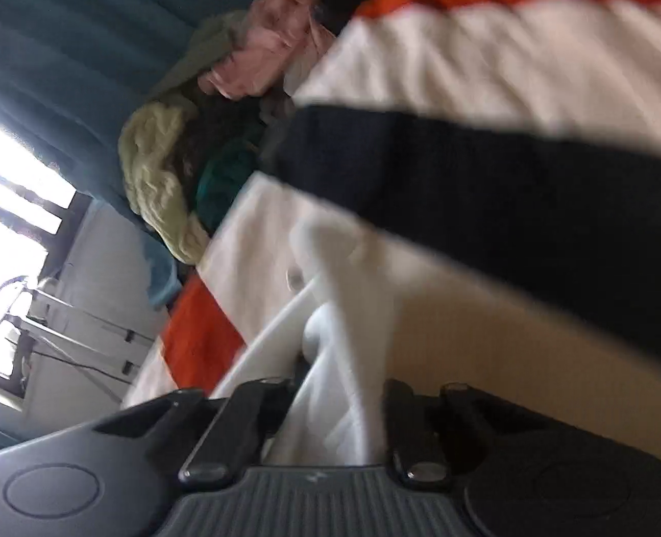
Is the surface at column 408, row 90 less than 20 cm away from where the picture was taken?
=> No
Is the surface at column 418, row 217 less than 10 cm away from where the picture was taken?
=> No
Is the surface at column 469, row 198 less than 40 cm away from where the picture was taken?
=> Yes
Is the surface at column 482, row 69 less than 15 cm away from where the picture was taken?
=> No
Is the surface at column 413, row 222 less than 41 cm away from where the picture was taken?
=> Yes
